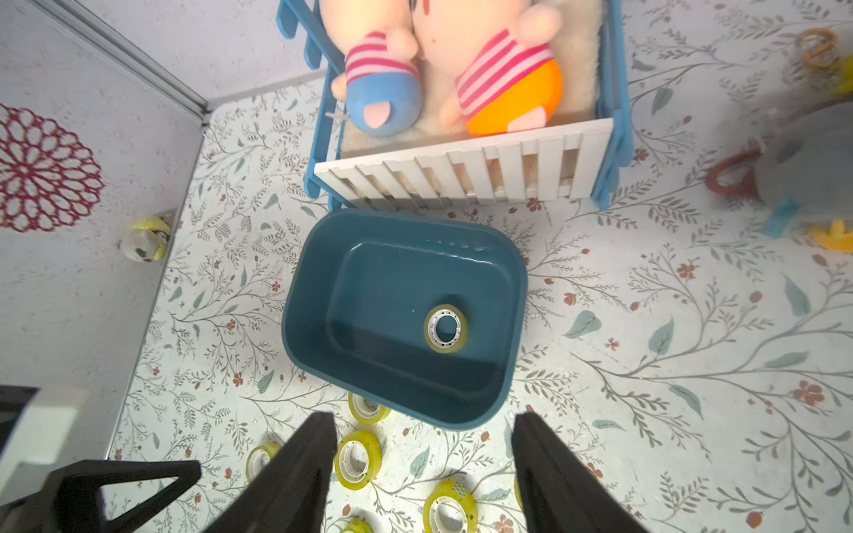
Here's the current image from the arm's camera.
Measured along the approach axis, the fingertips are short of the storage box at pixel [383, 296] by 24.4 cm.
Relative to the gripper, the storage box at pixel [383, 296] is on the left.
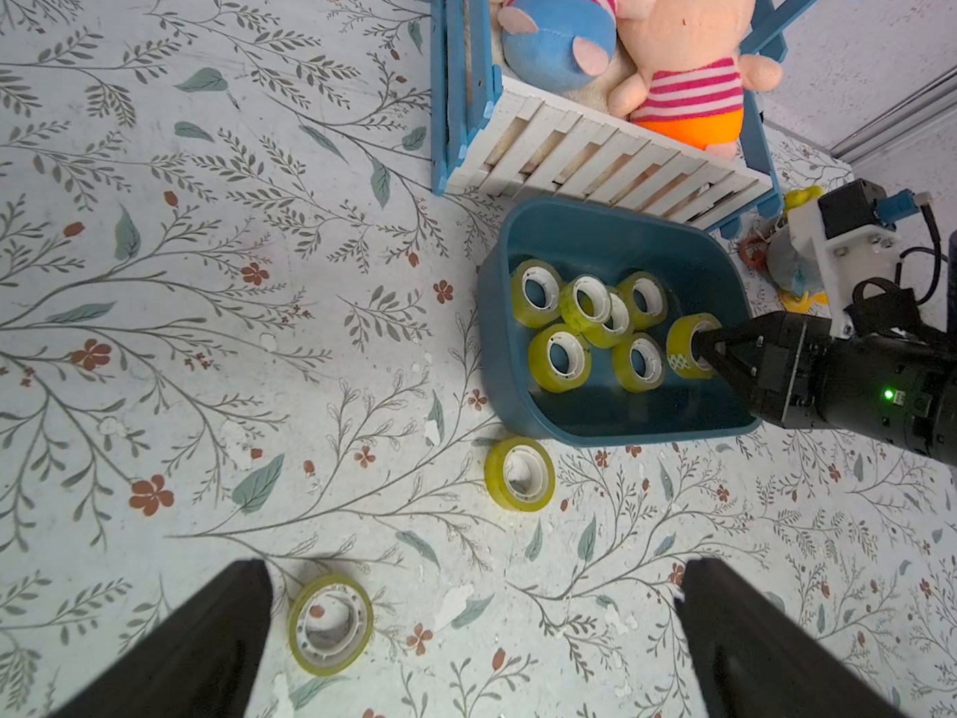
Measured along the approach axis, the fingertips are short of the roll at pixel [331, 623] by 9.3 cm.
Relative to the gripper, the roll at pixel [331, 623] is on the left.
